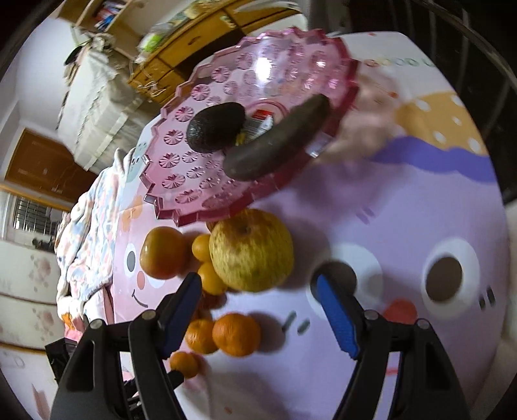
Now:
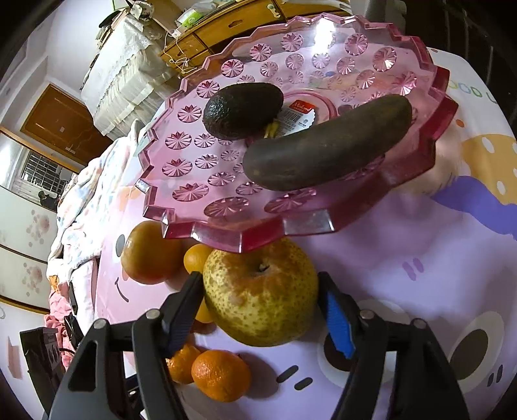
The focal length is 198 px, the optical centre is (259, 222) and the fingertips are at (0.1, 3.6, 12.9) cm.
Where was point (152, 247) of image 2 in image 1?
[164, 246]
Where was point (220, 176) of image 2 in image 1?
[208, 181]
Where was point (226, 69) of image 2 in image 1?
[196, 94]
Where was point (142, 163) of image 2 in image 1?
[145, 183]
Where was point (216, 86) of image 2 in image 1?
[190, 110]
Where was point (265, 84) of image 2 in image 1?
[229, 103]
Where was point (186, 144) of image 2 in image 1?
[176, 162]
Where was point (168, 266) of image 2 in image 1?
[178, 260]
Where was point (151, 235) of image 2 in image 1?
[162, 236]
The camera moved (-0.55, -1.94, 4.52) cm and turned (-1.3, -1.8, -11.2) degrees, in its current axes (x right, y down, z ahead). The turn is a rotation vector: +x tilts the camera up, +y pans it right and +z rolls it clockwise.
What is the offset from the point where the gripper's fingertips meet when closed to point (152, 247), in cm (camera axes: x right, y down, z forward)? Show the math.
In image 1: (164, 246)
Lens distortion: large, but it mostly cancels out here
With the camera's turn undone = (164, 246) rotated by (1.3, 1.8, 11.2) degrees = (169, 223)
Disparity in y = 223 - 247 = -24 px
Pixels from centre = 223 - 222 = 1 px
Depth = (focal length * move down - pixels from centre * move ahead) / disparity = (198 * (-1.94) - 1 * 4.52) / (-24) = (-384.12 - 4.52) / (-24) = -388.64 / (-24) = 16.2 cm
Right of the camera ≈ -9.9 cm
Down from the camera ≈ 2.3 cm
Offset = (right, down, depth) - fingertips = (-9.9, 2.3, 16.2) - (0.1, 3.6, 12.9) = (-10.0, -1.3, 3.3) cm
Is that point where the fingertips would close? no
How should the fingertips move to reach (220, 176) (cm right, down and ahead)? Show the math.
In image 1: (208, 181)
Lens distortion: small
With the camera's turn undone = (208, 181) rotated by (1.3, 1.8, 11.2) degrees = (224, 168)
Disparity in y = 168 - 176 = -8 px, too small to triangulate
Depth by eye ≈ 15.8 cm
Right of the camera ≈ -3.2 cm
Down from the camera ≈ -3.8 cm
Offset = (right, down, depth) - fingertips = (-3.2, -3.8, 15.8) - (0.1, 3.6, 12.9) = (-3.3, -7.4, 2.9) cm
Is that point where the fingertips would close? no
